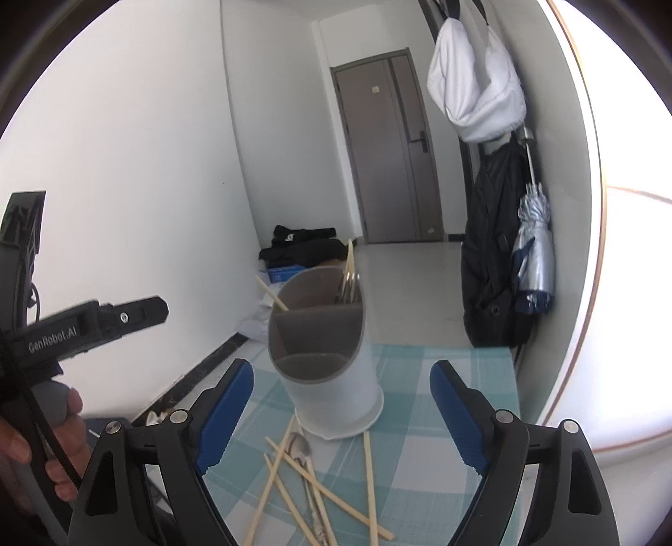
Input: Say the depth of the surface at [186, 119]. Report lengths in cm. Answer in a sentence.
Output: In camera coordinates, the surface at [186, 119] has a depth of 87.0 centimeters.
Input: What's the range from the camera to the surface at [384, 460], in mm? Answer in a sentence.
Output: In camera coordinates, the surface at [384, 460] has a depth of 234 millimeters.
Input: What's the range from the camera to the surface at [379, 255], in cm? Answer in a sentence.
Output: The z-distance from the camera to the surface at [379, 255] is 225.6 centimeters.
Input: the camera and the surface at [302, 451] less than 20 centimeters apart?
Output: no
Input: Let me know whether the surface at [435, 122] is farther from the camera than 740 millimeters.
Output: yes
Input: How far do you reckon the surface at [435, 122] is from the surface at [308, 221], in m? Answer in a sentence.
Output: The surface at [435, 122] and the surface at [308, 221] are 1.471 meters apart.
